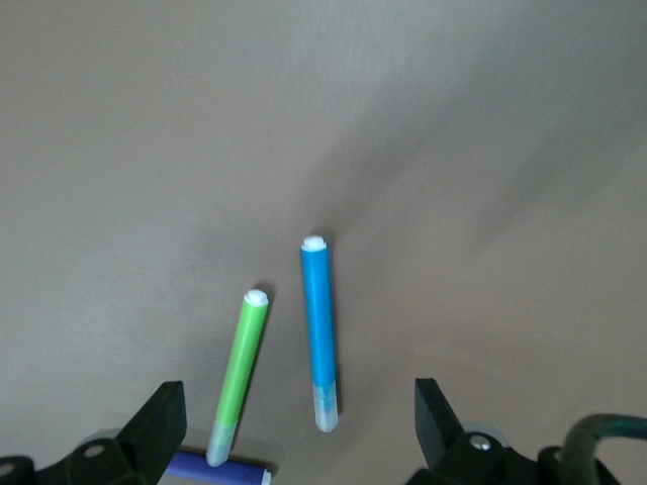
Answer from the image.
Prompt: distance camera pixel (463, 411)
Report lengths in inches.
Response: 10.5 inches.

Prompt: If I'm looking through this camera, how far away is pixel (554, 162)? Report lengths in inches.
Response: 8.9 inches.

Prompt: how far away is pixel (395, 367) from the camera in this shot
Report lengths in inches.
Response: 10.2 inches.

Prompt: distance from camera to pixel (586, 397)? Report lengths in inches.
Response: 10.4 inches.

